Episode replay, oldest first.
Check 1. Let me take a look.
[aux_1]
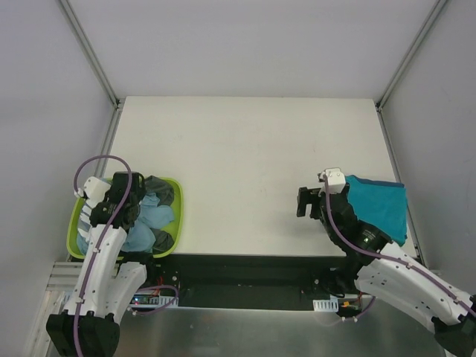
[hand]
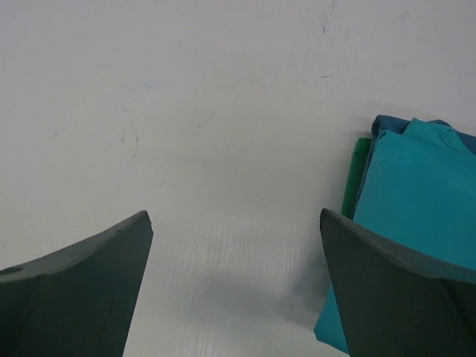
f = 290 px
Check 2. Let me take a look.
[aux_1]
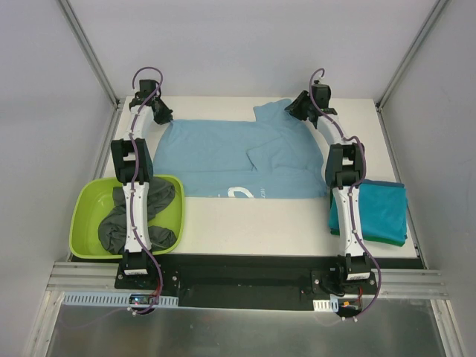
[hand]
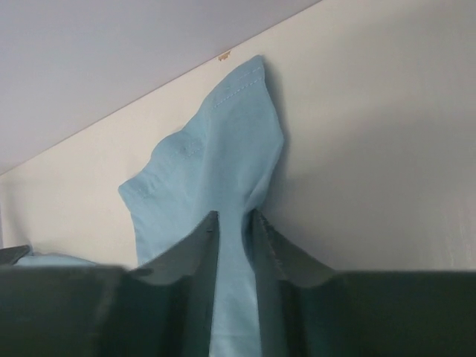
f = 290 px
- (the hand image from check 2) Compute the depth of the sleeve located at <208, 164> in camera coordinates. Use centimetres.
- About 16.5cm
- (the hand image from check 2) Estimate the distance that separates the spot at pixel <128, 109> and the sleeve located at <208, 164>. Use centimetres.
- About 12.1cm
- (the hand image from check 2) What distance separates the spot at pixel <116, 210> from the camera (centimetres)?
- About 27.1cm
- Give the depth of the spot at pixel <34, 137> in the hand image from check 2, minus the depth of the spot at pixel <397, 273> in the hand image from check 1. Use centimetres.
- 24.7cm
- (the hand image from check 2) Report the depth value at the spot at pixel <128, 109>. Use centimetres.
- About 24.4cm
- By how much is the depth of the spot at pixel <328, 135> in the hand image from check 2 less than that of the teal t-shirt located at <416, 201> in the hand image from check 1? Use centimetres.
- 9.3cm
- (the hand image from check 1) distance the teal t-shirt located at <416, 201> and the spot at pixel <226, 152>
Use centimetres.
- About 18.3cm
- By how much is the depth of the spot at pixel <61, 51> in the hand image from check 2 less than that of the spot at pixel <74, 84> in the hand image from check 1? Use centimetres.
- 19.4cm
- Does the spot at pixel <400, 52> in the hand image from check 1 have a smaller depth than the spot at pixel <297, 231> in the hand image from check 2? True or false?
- False
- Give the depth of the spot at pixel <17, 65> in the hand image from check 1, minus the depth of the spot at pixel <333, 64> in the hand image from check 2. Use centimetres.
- 22.6cm
